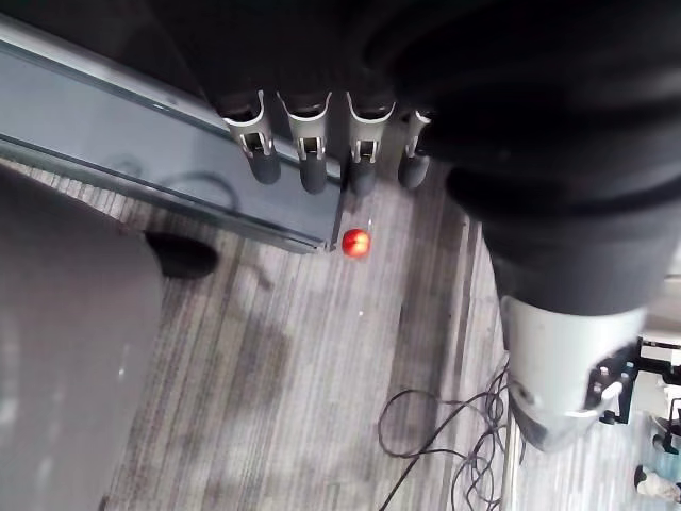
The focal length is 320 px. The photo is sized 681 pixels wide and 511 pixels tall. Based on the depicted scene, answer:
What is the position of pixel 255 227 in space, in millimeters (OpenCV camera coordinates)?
(-134, -51, 455)

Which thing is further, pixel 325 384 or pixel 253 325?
pixel 325 384

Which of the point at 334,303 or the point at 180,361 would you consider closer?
the point at 180,361

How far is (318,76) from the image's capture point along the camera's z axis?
0.251ft

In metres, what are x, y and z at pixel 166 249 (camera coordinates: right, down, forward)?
(-0.287, -0.022, 0.504)

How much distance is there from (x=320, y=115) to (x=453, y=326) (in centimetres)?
81.5

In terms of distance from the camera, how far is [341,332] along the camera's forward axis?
688 millimetres

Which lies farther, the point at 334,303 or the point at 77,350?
the point at 334,303

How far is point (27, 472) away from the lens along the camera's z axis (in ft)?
0.44

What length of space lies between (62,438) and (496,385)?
98.0cm

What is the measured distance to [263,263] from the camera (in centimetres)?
61.2

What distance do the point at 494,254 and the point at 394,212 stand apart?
2.309ft

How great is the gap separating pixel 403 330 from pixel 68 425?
673mm

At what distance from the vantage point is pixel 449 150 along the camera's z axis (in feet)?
0.22

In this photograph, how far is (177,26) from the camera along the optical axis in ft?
0.22

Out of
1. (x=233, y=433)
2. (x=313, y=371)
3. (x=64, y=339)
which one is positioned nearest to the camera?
(x=64, y=339)

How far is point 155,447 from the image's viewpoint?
51.6 cm

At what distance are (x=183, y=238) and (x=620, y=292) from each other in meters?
0.58

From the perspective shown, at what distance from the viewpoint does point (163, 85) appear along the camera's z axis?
42.4 centimetres

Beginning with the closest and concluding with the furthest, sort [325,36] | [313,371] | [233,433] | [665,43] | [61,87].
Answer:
1. [665,43]
2. [325,36]
3. [61,87]
4. [233,433]
5. [313,371]

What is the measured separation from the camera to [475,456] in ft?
2.82

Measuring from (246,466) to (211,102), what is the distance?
2.153 ft

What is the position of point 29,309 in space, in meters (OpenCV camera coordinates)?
(-0.134, 0.019, 0.133)
